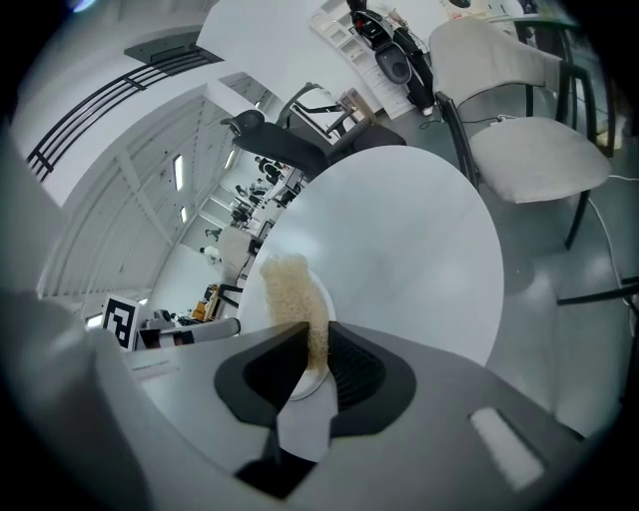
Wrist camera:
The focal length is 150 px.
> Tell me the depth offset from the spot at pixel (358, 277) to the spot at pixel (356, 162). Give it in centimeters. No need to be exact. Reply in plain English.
It's 11cm deeper.
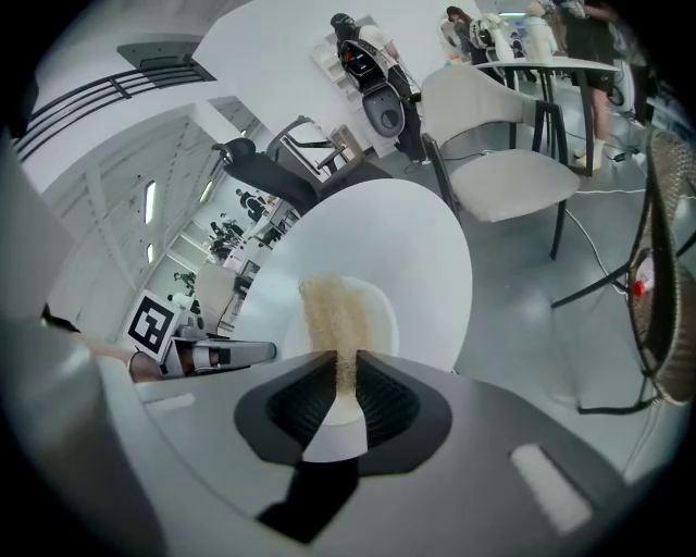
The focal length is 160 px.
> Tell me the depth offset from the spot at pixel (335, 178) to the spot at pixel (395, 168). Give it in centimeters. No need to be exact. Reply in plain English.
It's 102cm deeper.
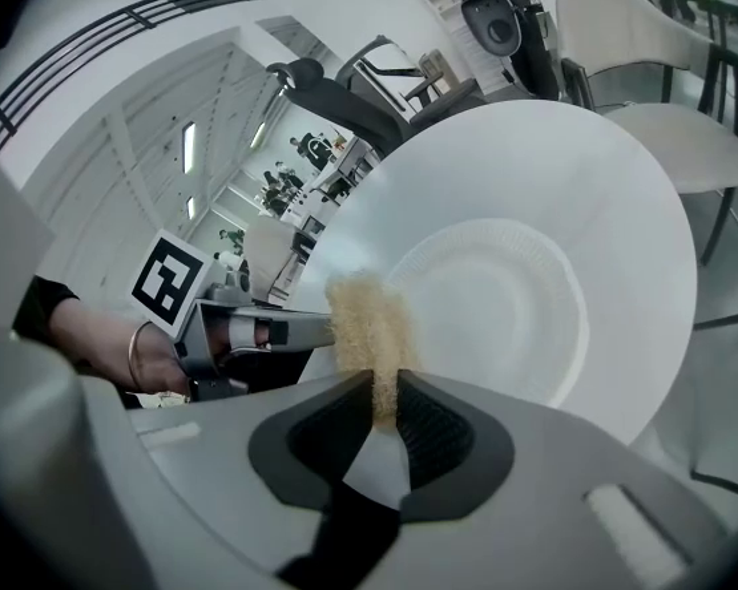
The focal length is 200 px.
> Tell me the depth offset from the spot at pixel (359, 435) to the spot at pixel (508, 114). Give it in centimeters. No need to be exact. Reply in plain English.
It's 6cm deeper.
